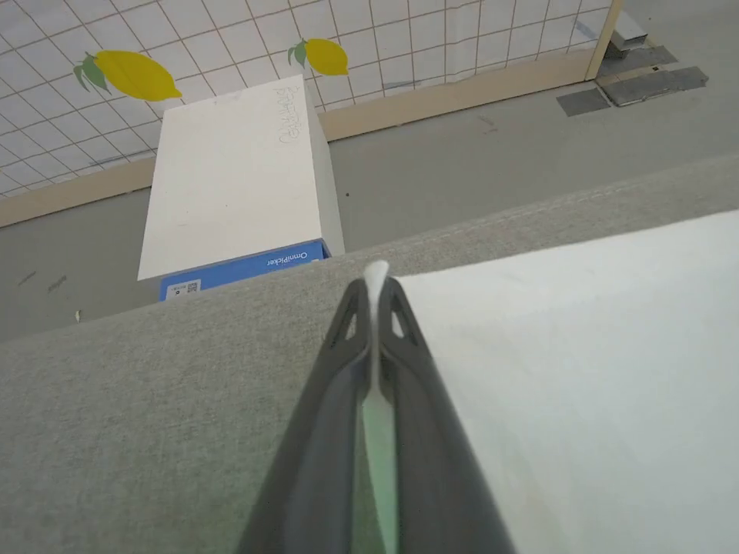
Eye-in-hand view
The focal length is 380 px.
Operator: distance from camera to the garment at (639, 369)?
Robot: Maybe 0.130 m.
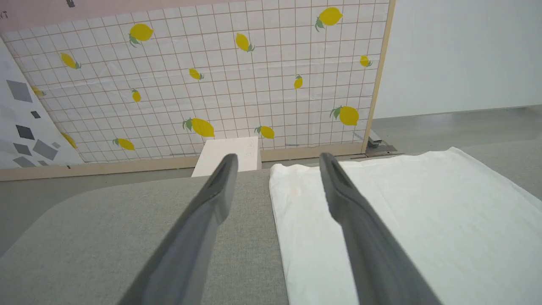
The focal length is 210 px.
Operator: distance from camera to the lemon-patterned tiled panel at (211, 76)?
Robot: Maybe 0.707 m.
